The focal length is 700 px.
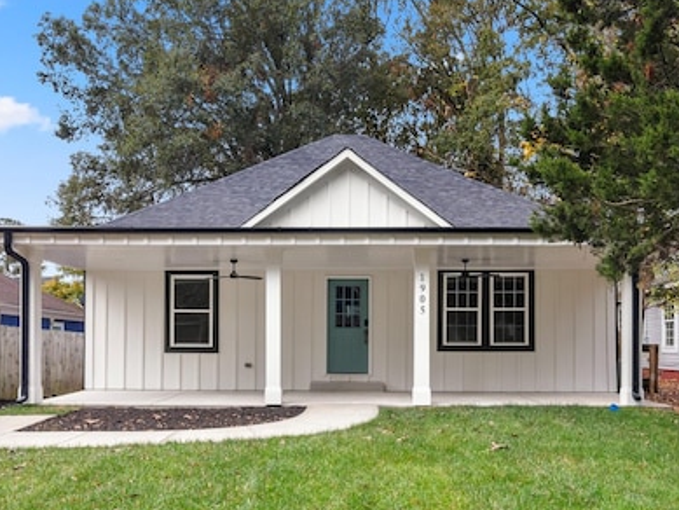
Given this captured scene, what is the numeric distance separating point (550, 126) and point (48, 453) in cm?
573

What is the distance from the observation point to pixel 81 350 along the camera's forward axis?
49.3 ft

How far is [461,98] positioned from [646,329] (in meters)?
10.3

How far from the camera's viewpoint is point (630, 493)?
16.4 feet

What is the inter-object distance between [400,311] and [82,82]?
1799cm

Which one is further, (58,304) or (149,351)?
(58,304)

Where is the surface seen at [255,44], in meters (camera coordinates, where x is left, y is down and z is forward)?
(2.83, -7.12, 24.18)

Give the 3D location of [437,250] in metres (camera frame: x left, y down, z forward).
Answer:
(-1.51, -0.06, 10.80)

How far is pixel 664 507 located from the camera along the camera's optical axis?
15.2ft

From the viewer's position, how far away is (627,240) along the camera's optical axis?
19.6ft

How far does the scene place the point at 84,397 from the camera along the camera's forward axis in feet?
37.4

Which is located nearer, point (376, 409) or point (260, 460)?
point (260, 460)

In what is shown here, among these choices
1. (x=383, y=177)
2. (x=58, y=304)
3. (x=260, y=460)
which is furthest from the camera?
(x=58, y=304)

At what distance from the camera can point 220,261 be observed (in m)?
11.9

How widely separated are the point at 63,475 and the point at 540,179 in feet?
16.2

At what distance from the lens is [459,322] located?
12.4 meters

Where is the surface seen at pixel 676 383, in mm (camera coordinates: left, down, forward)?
(-9444, 3597, 19394)

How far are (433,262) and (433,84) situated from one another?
51.2 feet

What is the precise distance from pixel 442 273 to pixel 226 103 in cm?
1322

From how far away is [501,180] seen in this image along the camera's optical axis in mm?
22147

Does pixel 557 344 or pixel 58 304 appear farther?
pixel 58 304

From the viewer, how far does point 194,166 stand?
2314 cm

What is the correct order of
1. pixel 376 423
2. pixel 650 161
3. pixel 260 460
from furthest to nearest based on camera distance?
pixel 376 423 → pixel 260 460 → pixel 650 161
